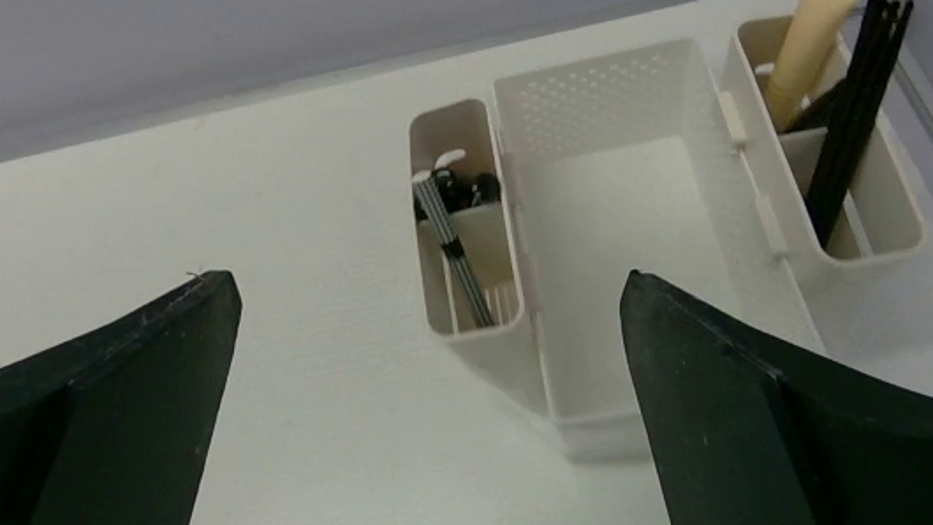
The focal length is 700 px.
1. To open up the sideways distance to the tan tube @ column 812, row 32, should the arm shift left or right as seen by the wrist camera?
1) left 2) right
1)
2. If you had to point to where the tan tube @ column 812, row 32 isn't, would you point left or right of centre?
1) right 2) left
2)
